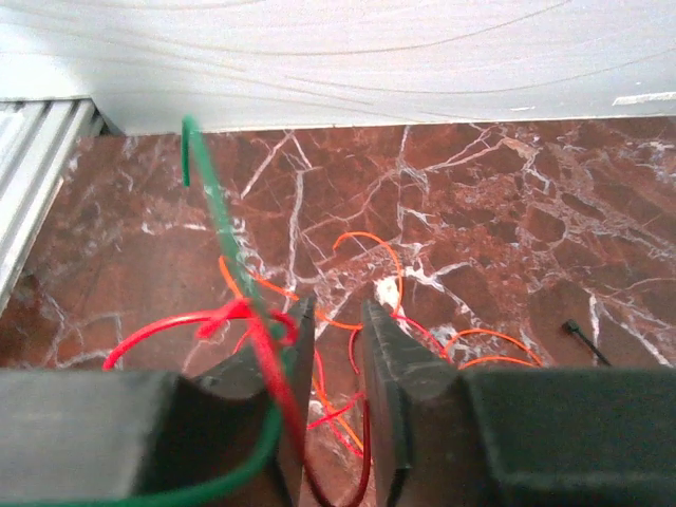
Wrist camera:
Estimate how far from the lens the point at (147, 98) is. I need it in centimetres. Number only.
44.2

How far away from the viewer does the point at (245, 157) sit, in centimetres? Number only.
39.1

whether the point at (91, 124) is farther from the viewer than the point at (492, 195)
Yes.

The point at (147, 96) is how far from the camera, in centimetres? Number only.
44.0

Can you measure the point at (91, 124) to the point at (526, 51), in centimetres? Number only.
46.3

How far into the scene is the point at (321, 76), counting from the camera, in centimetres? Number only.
42.9

